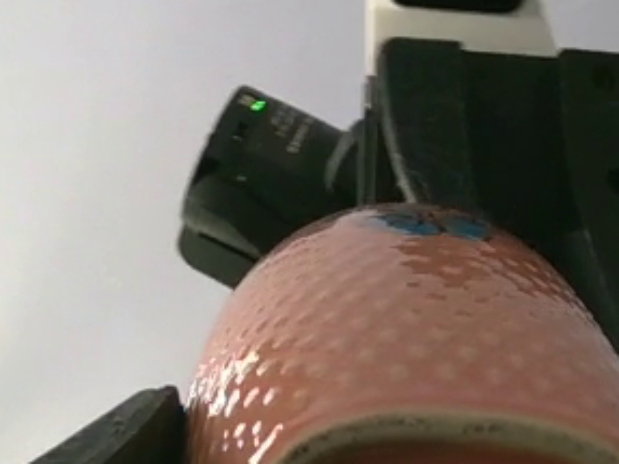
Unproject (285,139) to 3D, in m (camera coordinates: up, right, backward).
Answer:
(0.032, -0.007, -0.336)

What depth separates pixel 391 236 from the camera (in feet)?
0.506

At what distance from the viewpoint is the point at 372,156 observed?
24.7 centimetres

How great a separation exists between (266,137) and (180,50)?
0.462 metres

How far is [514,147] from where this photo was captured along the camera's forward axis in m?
0.254

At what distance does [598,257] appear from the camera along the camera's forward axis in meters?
0.212

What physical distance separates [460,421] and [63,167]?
0.757 meters

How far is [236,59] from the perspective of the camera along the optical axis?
0.766 metres

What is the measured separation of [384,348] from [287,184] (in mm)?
212

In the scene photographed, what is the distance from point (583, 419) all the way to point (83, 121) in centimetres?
74.4

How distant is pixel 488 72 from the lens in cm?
25.9

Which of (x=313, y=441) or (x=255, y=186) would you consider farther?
(x=255, y=186)

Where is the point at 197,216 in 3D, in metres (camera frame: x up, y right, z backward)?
(0.005, -0.039, -0.345)

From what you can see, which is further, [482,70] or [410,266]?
[482,70]

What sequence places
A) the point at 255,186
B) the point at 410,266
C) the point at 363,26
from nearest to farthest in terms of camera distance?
the point at 410,266
the point at 255,186
the point at 363,26

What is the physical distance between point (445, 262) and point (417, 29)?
14.7cm

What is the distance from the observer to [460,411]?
0.354 feet

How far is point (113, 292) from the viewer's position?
84.7 cm

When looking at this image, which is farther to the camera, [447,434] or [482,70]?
[482,70]

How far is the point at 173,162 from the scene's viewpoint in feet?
2.633

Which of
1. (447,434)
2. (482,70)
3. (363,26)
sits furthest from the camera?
(363,26)

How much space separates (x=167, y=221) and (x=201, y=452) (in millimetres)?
697

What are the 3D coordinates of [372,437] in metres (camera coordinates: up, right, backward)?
(-0.024, 0.007, -0.108)
